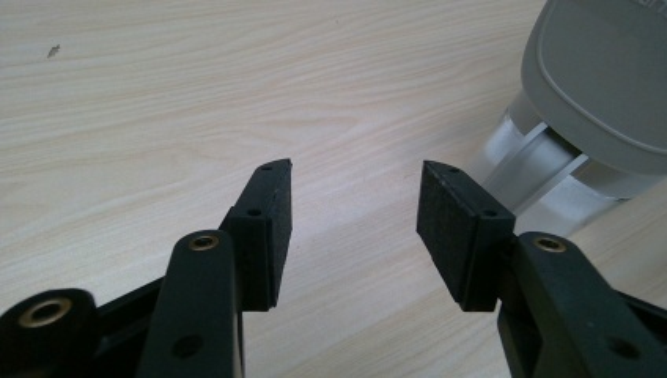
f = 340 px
How far is the lid located at (606, 71) away from the spot at pixel (19, 48)? Use mm. The distance separating the lid located at (606, 71) and the spot at pixel (19, 48) is roughly 359 millimetres.
In three-dimensional space, how far apart are the spot at pixel (118, 24) and the spot at pixel (412, 126)? Use mm. The segment joining the spot at pixel (118, 24) and the spot at pixel (412, 126) has a length of 258 millimetres.
I'm trying to figure out if the lid located at (606, 71) or the spot at pixel (19, 48) is closer to the camera. Which? From the camera's viewpoint, the closer of the lid located at (606, 71) and the spot at pixel (19, 48) is the lid located at (606, 71).
In this picture, how far from the camera is the spot at pixel (507, 318)? Use mm. The range from the camera to the spot at pixel (507, 318) is 75 millimetres.
I need to know which of the spot at pixel (33, 274) and the spot at pixel (412, 126) is farther from the camera. Of the spot at pixel (33, 274) and the spot at pixel (412, 126), the one farther from the camera is the spot at pixel (412, 126).
Depth-wise, which is further back, the spot at pixel (118, 24) or the spot at pixel (323, 191)? Depth comparison of the spot at pixel (118, 24) and the spot at pixel (323, 191): the farther is the spot at pixel (118, 24).
Looking at this photo, what's the depth of the spot at pixel (416, 81)? Use mm. The scene depth at the spot at pixel (416, 81) is 294 millimetres.
